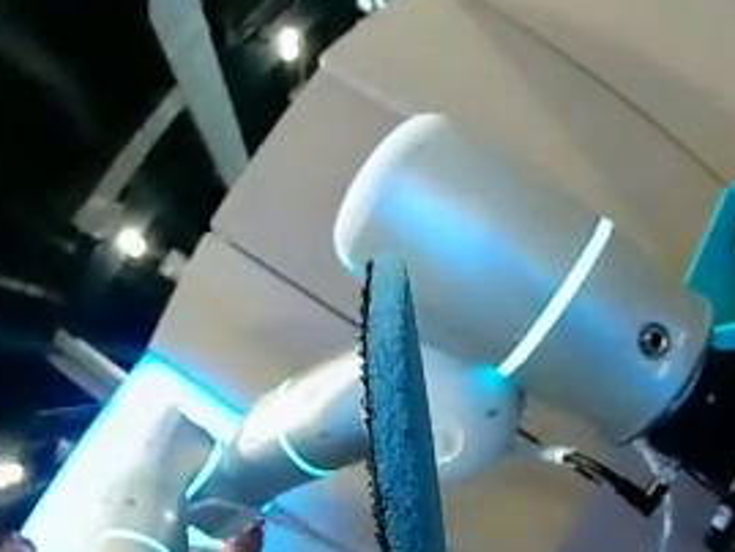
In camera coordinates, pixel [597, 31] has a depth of two hundred eleven centimetres.
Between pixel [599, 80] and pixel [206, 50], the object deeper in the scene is pixel [206, 50].
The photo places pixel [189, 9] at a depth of four hundred eighty-eight centimetres.
